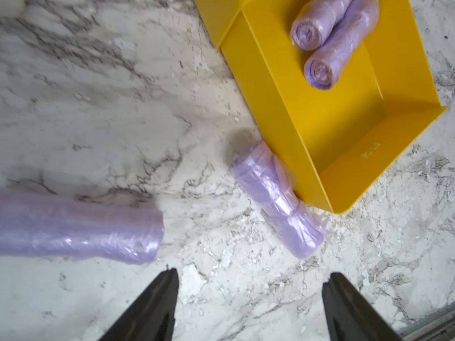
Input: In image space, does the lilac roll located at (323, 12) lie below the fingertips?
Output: no
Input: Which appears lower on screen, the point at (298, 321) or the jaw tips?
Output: the point at (298, 321)
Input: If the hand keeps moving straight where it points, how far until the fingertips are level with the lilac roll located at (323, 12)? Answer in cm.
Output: 17.1 cm
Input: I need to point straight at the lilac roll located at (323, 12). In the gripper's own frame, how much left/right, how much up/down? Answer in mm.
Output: 67 mm to the right, 101 mm up
